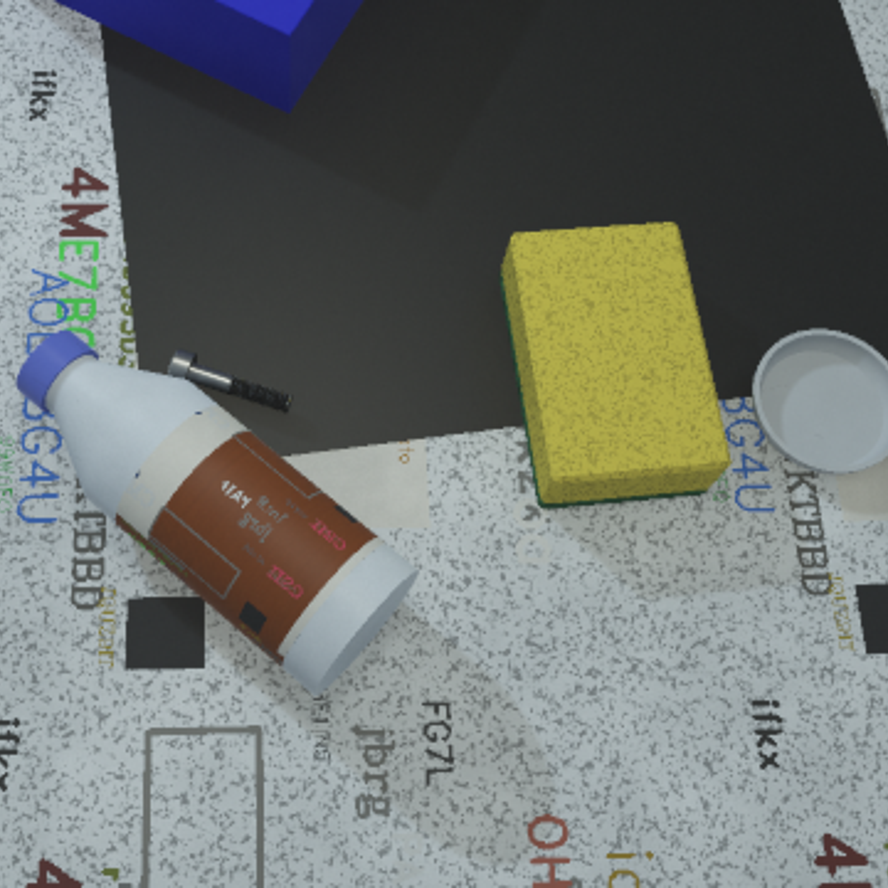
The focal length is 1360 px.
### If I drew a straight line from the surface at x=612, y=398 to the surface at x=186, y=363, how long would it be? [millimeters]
approximately 166 millimetres

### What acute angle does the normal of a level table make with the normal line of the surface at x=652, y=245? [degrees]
approximately 0°

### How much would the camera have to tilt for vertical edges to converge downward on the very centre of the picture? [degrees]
approximately 22°

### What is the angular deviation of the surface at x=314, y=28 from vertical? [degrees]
approximately 0°

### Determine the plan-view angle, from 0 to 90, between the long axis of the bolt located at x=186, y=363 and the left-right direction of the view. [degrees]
approximately 17°

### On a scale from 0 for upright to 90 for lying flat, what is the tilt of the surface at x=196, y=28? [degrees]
approximately 0°

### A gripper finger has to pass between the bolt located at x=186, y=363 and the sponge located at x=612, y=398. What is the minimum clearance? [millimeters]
approximately 92 millimetres

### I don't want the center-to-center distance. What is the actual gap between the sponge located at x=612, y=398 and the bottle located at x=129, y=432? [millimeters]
approximately 63 millimetres

